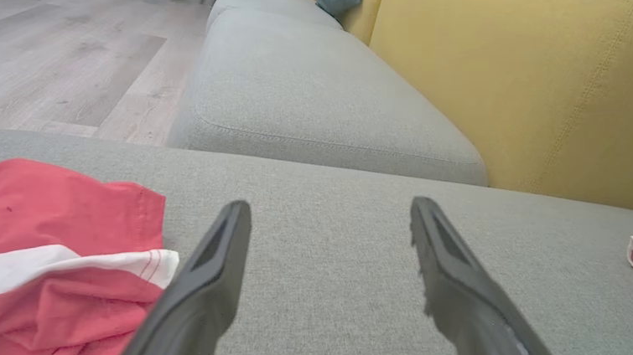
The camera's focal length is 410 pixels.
Estimate the distance between the camera and the spot at [337, 172]. Answer in cm. Number only.
Answer: 47.9
The yellow backrest located at [545, 75] is how far from the spot at [352, 163]? Answer in cm. Number only.
Answer: 37.4
I need the actual distance from the spot at [181, 146] to the spot at [506, 203], not the on-screen one. Answer in cm. Number only.
Answer: 47.3
Does the yellow backrest located at [545, 75] fall at a range of less than 200 centimetres from the camera?
Answer: Yes
Looking at this photo, is the spot at [496, 82] or the spot at [506, 203] farther from where the picture was taken?
Answer: spot at [496, 82]
From the camera's point of view, is the spot at [181, 146] or the spot at [438, 47] farther away?
Answer: spot at [438, 47]
I want to know how far the spot at [54, 293] is from the camera. Answer in cm. Number only.
Answer: 21.2
i need the depth for the spot at [352, 163]
Answer in cm. Number only.
Answer: 66.8
